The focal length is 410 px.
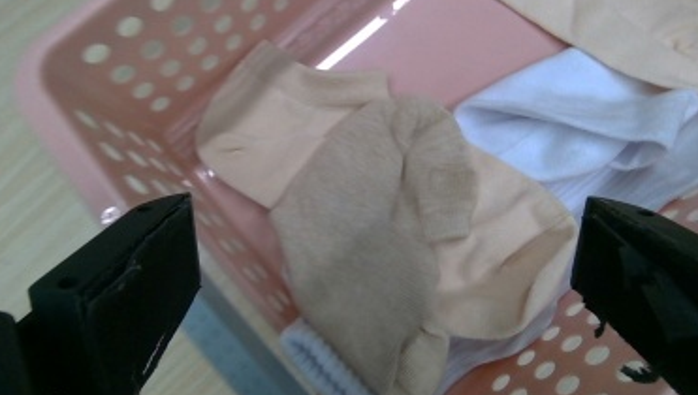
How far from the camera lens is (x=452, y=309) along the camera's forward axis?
0.578 feet

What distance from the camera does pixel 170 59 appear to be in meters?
0.171

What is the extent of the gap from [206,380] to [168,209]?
0.482 ft

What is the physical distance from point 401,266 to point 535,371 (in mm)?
69

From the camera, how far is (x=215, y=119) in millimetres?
202

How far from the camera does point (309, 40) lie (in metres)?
0.213

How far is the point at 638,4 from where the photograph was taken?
0.691 feet

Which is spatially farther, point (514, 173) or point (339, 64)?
point (339, 64)

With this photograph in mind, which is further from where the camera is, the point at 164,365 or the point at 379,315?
the point at 164,365

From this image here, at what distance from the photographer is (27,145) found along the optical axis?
0.210 meters

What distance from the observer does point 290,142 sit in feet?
0.669

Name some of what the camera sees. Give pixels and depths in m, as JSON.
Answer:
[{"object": "white sock", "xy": [599, 125], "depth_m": 0.174}, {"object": "tan sock", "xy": [382, 237], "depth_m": 0.168}]

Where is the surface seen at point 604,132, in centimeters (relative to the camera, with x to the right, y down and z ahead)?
(10.9, -2.8, 17.3)

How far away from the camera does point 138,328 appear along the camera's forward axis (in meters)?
0.069

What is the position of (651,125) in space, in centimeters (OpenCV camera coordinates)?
(12.8, -3.1, 17.0)

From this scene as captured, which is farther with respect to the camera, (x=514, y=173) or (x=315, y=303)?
(x=514, y=173)

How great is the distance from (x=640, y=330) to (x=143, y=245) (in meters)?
0.090

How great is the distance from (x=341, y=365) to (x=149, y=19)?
0.456ft
